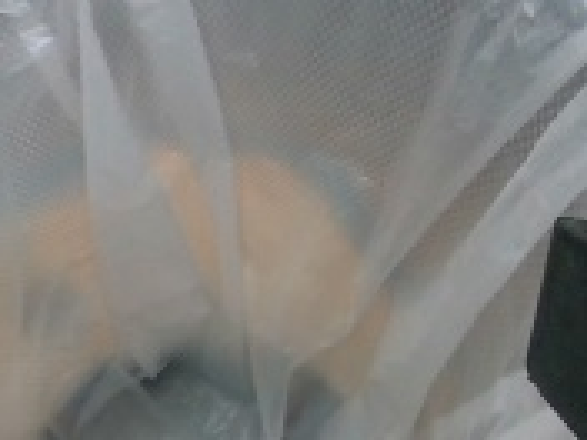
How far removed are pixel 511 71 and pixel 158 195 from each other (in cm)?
15.4

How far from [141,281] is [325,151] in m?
0.111

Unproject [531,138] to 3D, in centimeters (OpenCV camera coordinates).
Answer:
(6.9, -2.4, 22.6)

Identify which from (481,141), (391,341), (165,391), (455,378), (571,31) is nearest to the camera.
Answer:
(571,31)

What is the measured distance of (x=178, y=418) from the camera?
1.297 ft

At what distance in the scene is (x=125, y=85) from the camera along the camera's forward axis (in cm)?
27.7

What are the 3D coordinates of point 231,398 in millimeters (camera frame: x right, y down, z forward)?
(-35, 99, 396)

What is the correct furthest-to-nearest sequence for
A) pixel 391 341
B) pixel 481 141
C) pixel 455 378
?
pixel 391 341 → pixel 455 378 → pixel 481 141

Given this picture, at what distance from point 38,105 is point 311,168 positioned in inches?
4.51

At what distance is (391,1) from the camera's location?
9.85 inches

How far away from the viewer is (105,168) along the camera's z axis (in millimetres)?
292

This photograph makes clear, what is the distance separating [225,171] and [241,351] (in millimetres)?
109

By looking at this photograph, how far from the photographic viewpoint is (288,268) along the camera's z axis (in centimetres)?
33.6

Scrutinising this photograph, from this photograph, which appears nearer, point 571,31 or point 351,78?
point 571,31

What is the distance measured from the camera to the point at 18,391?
0.347 meters

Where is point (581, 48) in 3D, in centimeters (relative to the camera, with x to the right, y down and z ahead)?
(7.5, -4.5, 20.6)

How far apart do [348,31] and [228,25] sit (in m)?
0.044

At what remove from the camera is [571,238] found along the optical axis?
102 millimetres

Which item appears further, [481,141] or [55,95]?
[55,95]

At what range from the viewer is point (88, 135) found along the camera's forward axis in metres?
0.280

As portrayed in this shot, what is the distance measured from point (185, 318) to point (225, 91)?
0.440 ft

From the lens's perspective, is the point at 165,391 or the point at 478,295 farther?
the point at 165,391

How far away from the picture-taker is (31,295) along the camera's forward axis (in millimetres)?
323
